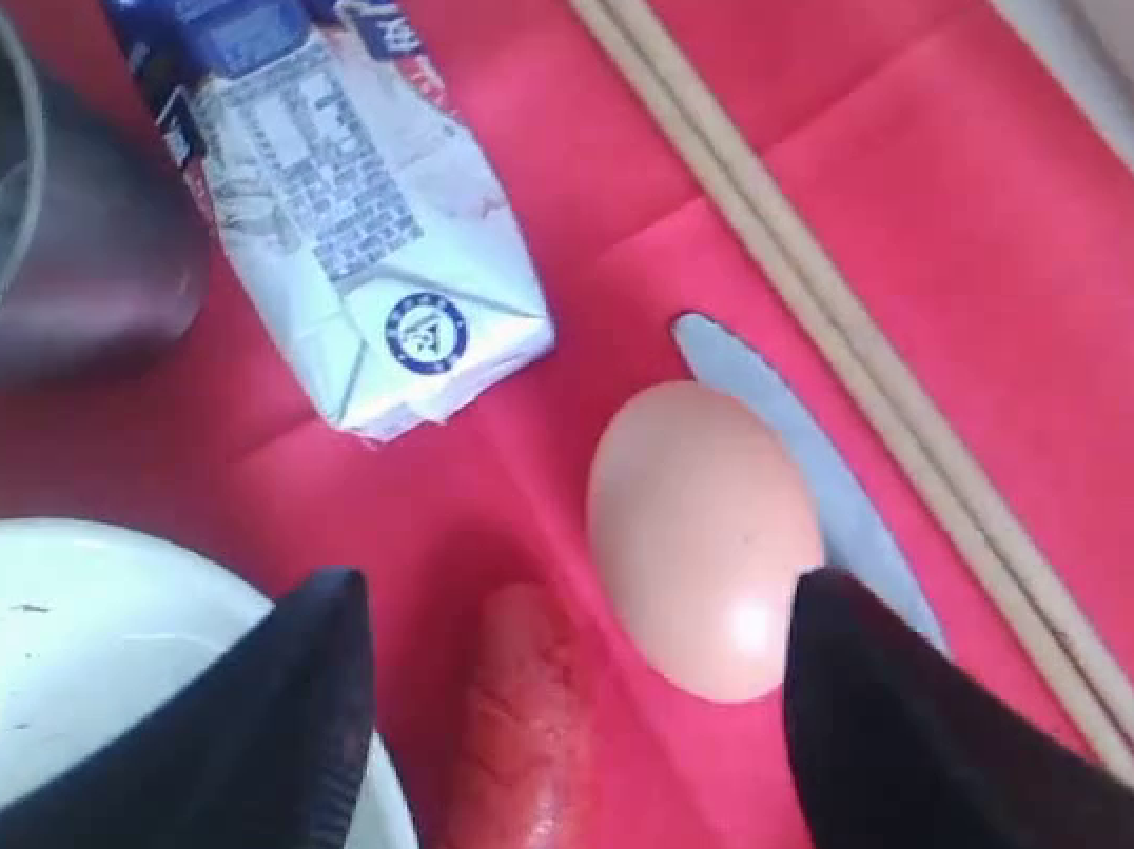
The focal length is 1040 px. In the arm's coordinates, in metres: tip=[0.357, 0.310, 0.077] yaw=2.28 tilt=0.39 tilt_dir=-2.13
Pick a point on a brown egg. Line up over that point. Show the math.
Brown egg: pixel (702, 527)
Going straight down, the gripper lands at: (622, 552)
Offset right in the image ≈ 0.015 m
Offset up in the image ≈ 0.005 m
Image right, in the arm's axes = (cos(yaw), sin(yaw)) = (cos(2.28), sin(2.28)) = (-0.651, 0.759)
Image up, in the arm's axes = (-sin(yaw), cos(yaw)) = (-0.759, -0.651)
Move = offset right * image right + offset up * image up = 0.015 * (-0.651, 0.759) + 0.005 * (-0.759, -0.651) = (-0.014, 0.008) m
New position = tip + move = (0.357, 0.310) + (-0.014, 0.008) = (0.343, 0.318) m
Length of the move = sqrt((-0.014)^2 + 0.008^2) = 0.016 m
Lined up before moving (within 0.02 m)? 0.016 < 0.02, so yes
